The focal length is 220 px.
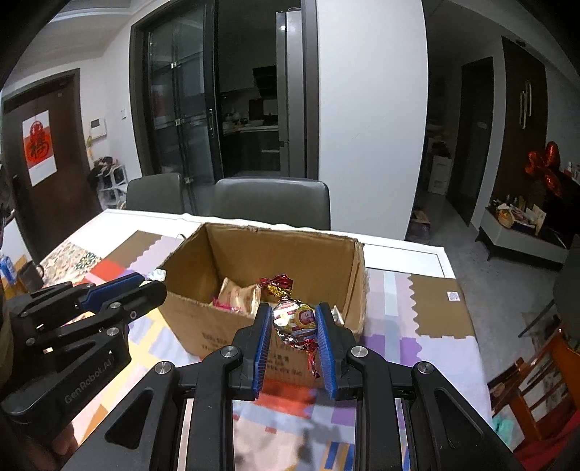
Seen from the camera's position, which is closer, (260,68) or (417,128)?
(417,128)

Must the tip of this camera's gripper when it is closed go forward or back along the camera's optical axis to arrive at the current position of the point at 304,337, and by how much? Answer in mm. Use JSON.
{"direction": "back", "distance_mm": 20}

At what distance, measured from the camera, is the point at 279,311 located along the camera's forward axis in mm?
115

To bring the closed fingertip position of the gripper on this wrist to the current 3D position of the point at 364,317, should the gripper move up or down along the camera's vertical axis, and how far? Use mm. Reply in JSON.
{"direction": "down", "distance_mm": 23}

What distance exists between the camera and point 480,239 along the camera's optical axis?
1.78 metres

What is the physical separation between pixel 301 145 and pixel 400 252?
1.07 meters

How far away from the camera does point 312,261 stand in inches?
12.46

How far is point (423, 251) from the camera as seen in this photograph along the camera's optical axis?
20.09 inches

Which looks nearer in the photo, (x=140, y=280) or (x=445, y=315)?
(x=140, y=280)

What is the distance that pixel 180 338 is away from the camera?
26.3 cm

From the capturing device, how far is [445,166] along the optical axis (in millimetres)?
2582

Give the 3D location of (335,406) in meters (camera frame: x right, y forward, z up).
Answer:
(0.054, 0.237, -0.206)

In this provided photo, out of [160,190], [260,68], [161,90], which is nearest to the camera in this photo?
[160,190]

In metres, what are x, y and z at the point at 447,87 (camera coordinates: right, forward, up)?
(2.356, 2.121, 2.479)

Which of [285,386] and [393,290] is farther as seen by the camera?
[393,290]

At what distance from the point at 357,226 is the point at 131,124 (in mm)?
2079

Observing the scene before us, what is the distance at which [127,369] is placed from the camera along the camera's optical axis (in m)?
0.26

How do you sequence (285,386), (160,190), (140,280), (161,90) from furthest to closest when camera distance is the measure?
(161,90)
(160,190)
(285,386)
(140,280)

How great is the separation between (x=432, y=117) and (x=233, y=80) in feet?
10.75

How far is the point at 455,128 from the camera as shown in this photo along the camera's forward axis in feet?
7.46

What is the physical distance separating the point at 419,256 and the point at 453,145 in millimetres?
3239

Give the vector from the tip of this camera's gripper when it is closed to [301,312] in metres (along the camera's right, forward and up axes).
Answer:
(0.003, -0.017, 0.004)

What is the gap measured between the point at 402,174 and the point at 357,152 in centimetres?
29.0

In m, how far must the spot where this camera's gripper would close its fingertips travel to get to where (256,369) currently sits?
0.06

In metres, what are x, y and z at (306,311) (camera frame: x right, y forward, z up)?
(0.007, 0.113, -0.032)

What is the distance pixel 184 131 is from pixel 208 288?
1643 millimetres

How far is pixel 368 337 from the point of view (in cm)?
32.5
